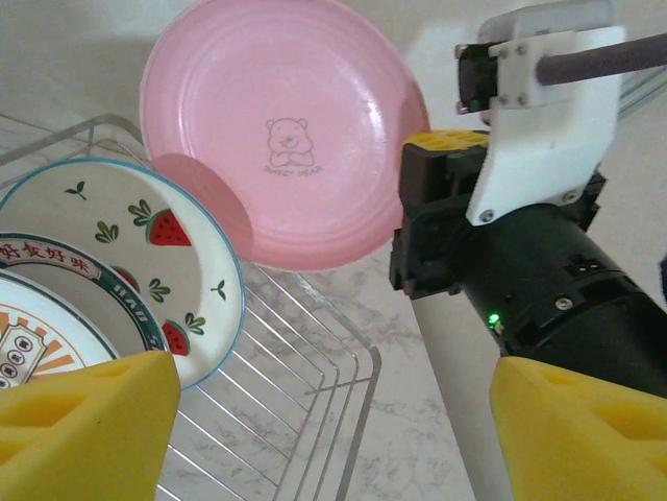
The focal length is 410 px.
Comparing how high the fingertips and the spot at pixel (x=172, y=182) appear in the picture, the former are lower.
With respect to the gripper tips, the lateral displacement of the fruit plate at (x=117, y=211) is 16.7 cm to the left.
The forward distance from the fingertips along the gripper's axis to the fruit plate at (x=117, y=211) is 20.9 cm.
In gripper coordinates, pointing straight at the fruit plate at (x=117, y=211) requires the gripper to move down.
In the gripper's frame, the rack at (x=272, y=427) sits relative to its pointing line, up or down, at 33.9 cm down.
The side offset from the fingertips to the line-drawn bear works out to 3.6 cm to the left.
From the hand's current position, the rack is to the left.
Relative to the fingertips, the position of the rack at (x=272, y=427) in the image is lower.
